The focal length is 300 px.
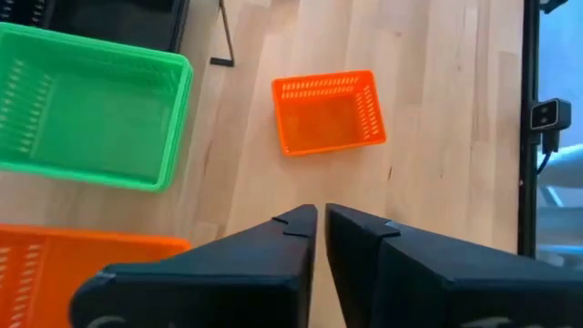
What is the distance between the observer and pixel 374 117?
1.475ft

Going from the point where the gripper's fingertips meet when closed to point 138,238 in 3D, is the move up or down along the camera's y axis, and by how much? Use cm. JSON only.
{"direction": "down", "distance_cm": 3.6}

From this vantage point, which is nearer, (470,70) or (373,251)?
(373,251)

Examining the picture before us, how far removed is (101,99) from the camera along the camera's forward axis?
0.284 metres

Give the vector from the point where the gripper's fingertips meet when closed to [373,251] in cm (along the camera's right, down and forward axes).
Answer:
(0.8, 0.0, -4.4)

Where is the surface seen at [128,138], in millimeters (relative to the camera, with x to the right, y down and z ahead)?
(-159, -27, 283)

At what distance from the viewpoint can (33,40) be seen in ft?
0.793

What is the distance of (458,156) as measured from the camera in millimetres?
510

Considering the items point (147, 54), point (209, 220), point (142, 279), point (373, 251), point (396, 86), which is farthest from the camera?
point (396, 86)

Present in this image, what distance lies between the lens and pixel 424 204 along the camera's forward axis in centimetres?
48.7

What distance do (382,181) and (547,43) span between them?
19.13 inches

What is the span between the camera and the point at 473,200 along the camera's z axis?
1.640 ft

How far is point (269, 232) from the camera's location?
6.8cm

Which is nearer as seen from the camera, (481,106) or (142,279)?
(142,279)

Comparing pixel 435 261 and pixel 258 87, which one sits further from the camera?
pixel 258 87

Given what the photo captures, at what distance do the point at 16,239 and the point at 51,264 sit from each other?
0.134 ft

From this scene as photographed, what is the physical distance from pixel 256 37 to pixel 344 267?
492 mm

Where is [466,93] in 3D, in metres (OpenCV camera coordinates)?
(0.315, -0.134, 0.533)

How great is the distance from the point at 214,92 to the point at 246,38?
11.0 centimetres

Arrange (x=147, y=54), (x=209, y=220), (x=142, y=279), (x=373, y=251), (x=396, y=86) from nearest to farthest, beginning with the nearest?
1. (x=142, y=279)
2. (x=373, y=251)
3. (x=147, y=54)
4. (x=209, y=220)
5. (x=396, y=86)

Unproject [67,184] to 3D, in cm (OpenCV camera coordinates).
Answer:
(-22.1, 1.7, 28.5)

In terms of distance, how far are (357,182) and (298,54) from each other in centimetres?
23.9

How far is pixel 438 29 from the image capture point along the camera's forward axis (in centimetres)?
54.7

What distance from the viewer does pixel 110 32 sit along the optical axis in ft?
1.021

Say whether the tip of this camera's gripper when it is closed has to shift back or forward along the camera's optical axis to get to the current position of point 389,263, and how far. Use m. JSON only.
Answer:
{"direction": "back", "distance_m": 0.053}

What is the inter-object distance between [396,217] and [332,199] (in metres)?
0.111

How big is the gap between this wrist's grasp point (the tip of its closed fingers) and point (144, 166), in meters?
0.226
